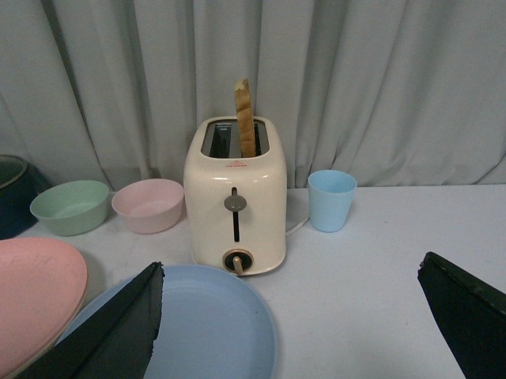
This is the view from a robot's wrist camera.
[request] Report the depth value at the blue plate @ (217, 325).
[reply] Approximately 369 millimetres.
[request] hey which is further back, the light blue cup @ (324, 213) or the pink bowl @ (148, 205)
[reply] Probably the pink bowl.
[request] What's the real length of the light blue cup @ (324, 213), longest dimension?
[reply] Probably 104 millimetres.
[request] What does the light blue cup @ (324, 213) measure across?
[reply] I'd estimate 66 millimetres.
